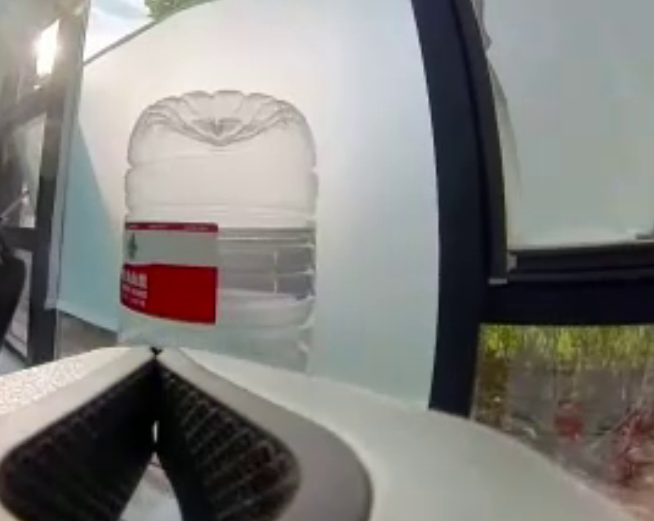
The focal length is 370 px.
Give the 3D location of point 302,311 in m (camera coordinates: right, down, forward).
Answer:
(-0.025, 0.056, 0.423)

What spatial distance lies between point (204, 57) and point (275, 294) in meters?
1.00

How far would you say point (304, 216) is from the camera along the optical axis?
0.42 meters

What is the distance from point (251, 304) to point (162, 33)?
4.163ft

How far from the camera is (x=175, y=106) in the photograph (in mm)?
346

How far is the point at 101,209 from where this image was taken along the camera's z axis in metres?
1.30

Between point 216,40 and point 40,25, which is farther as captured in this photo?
point 40,25

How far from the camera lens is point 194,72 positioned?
1.06 metres

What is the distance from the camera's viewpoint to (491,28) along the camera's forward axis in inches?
28.84

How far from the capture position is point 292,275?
1.326 ft

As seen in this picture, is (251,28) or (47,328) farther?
(47,328)

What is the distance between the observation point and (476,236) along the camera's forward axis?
0.71 metres

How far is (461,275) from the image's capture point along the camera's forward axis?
2.364 ft

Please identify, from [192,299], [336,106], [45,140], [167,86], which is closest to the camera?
[192,299]

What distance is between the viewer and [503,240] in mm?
713

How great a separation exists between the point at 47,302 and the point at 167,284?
1.55 m

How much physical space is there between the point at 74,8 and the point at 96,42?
1.147 ft

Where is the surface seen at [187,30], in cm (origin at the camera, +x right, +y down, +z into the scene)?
(-43.5, -80.0, 106.3)

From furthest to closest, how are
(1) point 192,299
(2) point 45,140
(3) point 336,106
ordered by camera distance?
(2) point 45,140 > (3) point 336,106 > (1) point 192,299

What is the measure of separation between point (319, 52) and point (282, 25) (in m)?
0.16

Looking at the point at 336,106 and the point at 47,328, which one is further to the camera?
the point at 47,328

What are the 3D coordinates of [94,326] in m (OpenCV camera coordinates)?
(-0.919, 0.321, 1.343)

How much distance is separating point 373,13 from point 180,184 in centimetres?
76.3
